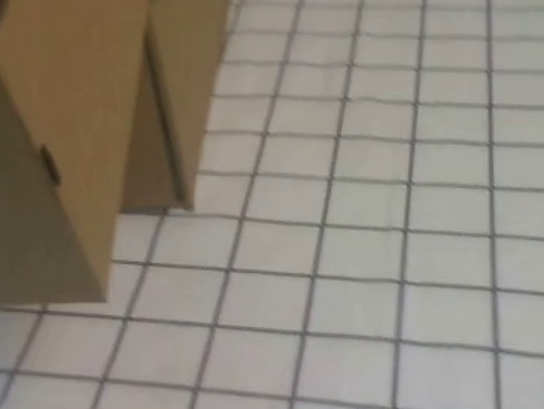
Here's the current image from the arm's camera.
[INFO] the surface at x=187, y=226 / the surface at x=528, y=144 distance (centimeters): 21.6
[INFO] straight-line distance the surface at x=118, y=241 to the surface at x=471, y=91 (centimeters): 25.3
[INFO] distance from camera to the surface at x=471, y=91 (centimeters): 59.9
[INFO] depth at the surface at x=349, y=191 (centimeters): 54.1
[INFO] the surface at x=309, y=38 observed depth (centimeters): 66.8
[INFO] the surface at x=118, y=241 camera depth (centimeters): 53.2
